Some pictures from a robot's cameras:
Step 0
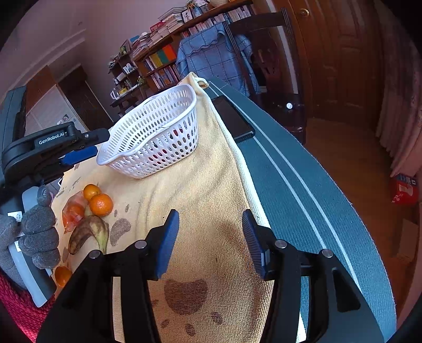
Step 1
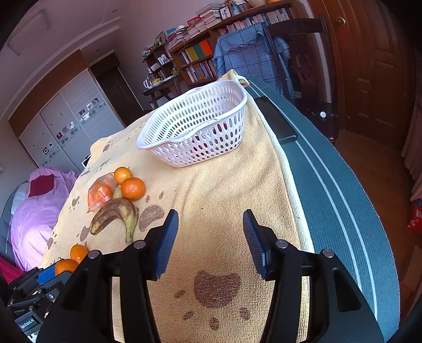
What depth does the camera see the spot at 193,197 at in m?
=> around 0.198 m
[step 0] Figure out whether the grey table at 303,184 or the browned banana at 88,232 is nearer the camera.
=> the grey table
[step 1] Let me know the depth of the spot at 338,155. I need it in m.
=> around 0.156 m
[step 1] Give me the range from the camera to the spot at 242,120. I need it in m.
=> around 0.190 m
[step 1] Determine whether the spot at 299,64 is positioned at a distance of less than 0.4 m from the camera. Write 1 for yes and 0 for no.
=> 0
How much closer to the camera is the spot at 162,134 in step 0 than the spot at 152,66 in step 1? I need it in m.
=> 2.167 m
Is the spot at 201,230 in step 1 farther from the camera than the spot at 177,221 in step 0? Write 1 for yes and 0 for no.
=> 1
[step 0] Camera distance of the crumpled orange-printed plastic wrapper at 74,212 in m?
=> around 0.209 m
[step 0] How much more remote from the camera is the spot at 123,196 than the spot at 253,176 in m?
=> around 0.061 m
